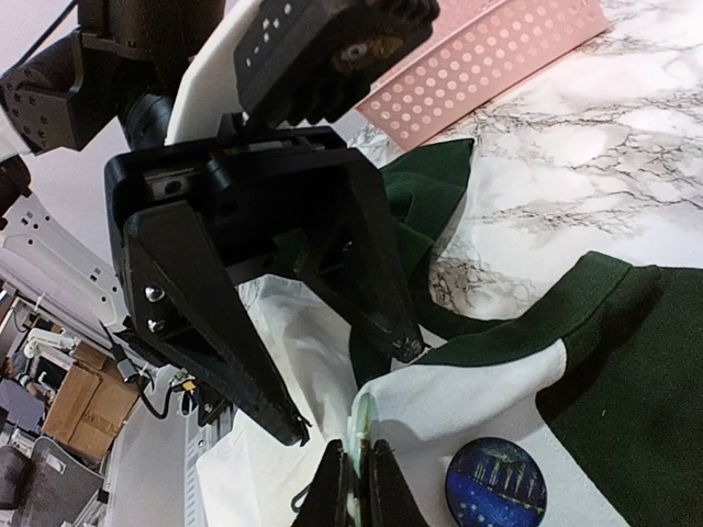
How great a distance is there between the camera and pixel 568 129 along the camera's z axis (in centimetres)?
24.3

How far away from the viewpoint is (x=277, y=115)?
100mm

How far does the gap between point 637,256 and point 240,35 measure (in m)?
0.203

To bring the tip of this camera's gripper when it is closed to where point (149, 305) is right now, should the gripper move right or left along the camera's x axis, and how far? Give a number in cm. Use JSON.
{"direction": "left", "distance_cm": 7.0}

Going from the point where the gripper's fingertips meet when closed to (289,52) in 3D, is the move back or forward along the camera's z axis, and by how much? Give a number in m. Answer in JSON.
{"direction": "back", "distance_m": 0.017}

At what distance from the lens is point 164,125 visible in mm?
136

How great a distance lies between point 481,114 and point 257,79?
1.031 feet

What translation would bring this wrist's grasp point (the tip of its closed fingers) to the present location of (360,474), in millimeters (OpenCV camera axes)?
(1, -1, -11)

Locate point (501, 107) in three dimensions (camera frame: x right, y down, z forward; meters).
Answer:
(0.144, -0.151, 0.325)

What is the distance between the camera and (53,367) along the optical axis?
7.836 ft

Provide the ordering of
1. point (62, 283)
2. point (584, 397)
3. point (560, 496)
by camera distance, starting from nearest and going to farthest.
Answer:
point (560, 496) < point (584, 397) < point (62, 283)

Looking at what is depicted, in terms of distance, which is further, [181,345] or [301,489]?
[301,489]

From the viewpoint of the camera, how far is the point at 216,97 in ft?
0.374

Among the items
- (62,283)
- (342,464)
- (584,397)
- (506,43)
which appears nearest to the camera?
(342,464)

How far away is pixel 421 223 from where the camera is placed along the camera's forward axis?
0.267 m

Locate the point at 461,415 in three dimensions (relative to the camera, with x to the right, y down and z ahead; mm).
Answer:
(38, 54, 121)

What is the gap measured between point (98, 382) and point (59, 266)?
18.80 inches

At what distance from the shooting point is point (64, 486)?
1003 millimetres

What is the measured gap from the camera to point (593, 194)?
19.9 cm

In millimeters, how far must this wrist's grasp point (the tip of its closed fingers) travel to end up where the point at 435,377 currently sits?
45

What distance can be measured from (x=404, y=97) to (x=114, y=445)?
918 mm

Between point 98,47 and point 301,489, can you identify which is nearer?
point 98,47

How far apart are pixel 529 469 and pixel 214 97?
19.0cm

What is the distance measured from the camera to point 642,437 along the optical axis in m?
0.106

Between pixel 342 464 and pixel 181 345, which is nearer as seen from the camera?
pixel 342 464

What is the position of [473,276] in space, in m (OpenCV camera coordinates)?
(0.080, 0.009, 0.239)

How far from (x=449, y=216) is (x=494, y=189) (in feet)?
0.138
